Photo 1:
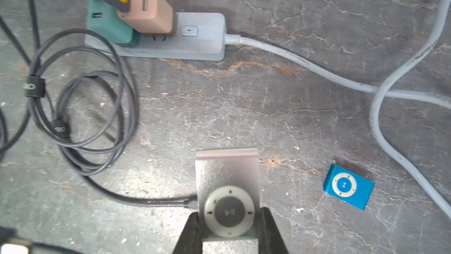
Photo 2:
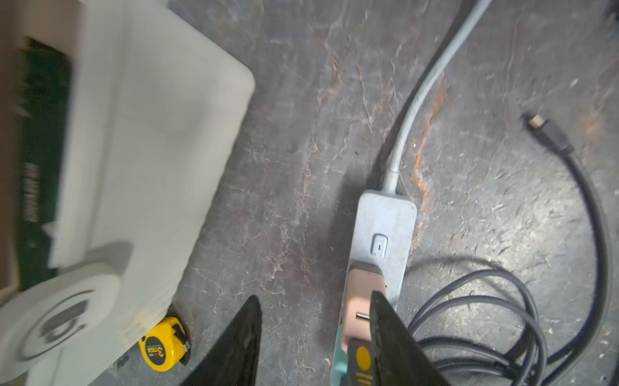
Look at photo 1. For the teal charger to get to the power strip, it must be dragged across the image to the right.
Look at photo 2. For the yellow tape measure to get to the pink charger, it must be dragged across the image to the right.
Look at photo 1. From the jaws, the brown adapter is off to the left as seen in the photo.
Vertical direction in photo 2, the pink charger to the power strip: up.
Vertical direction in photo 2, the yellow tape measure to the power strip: up.
